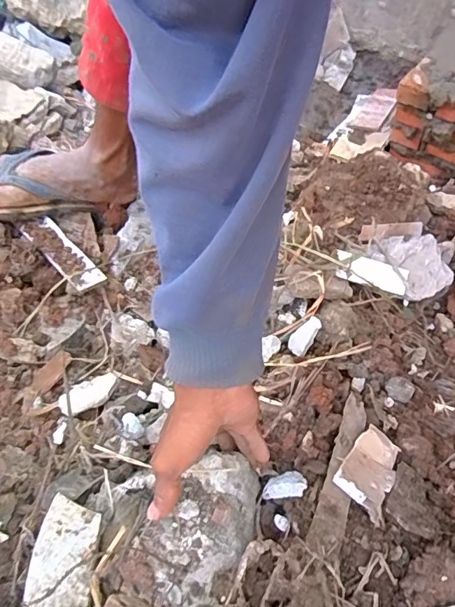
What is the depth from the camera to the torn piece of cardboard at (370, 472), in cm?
46.0
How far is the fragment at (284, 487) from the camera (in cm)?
45.1
